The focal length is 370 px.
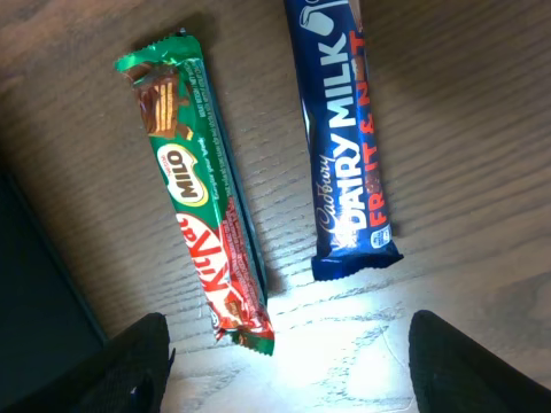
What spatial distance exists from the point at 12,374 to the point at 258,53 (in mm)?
173

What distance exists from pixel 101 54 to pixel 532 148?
19.0 cm

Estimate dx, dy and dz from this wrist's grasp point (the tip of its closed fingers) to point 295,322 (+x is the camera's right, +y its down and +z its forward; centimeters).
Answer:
(0.8, 2.5, 9.5)

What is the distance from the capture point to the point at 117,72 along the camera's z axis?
0.17 m

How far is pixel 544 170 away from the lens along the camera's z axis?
15.0 cm

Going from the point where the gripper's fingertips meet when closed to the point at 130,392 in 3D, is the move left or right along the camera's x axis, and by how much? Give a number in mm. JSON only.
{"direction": "left", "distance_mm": 32}

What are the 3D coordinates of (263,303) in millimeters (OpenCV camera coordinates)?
(-6, 45, 174)

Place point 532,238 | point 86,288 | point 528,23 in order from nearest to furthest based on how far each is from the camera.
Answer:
point 528,23 → point 532,238 → point 86,288

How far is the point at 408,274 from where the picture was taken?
17.3cm

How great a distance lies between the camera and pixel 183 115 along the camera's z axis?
14.7 centimetres

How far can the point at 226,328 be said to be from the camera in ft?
0.55

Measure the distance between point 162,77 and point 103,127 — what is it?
5.1 centimetres

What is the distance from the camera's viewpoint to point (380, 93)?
6.02 inches

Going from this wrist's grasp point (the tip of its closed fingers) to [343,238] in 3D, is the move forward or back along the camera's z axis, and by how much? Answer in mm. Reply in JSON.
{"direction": "forward", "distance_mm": 58}

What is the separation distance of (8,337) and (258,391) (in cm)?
12.5

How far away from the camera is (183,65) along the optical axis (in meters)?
0.15

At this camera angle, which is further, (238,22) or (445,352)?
(238,22)

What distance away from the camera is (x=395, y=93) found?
0.499ft

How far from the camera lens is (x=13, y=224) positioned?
0.19m

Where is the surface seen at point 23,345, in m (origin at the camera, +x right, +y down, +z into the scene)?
(-0.115, 0.064, 0.171)

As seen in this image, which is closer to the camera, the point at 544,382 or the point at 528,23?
the point at 528,23

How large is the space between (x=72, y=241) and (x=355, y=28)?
172 mm

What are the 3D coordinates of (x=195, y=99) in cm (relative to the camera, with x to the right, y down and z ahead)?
(-3.2, -4.3, 14.9)

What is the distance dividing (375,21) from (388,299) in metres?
0.12

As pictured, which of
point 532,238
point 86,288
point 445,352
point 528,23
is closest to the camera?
point 445,352

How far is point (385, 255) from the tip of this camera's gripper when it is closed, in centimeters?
7.7

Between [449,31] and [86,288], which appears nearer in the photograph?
[449,31]
